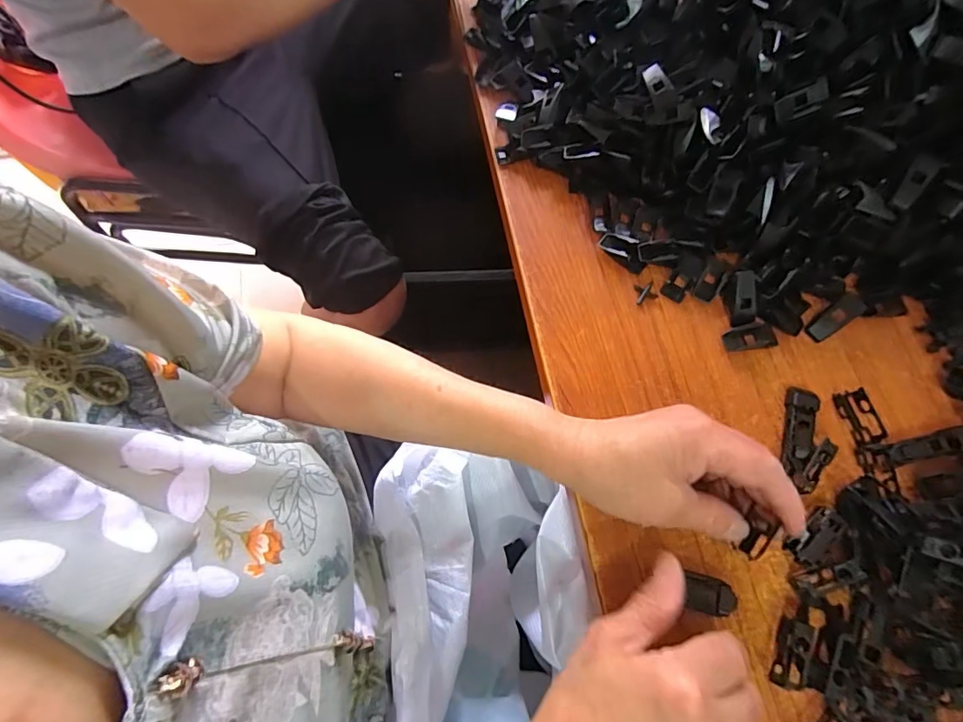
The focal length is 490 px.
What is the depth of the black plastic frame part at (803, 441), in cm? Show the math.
Endpoints: (810, 390), (803, 494)
Actual size ≈ 7.2 cm
Size in pixels = √((810 - 803)² + (494 - 390)²) = 104 px
Depth = focal length · actual size / size in pixels = 490 · 7.2 / 104 = 33.9 cm
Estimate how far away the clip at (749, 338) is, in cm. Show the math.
Endpoints: (723, 345), (774, 331)
Actual size ≈ 4.0 cm
Size in pixels = √((774 - 723)² + (345 - 331)²) = 53 px
Depth = focal length · actual size / size in pixels = 490 · 4.0 / 53 = 37.0 cm
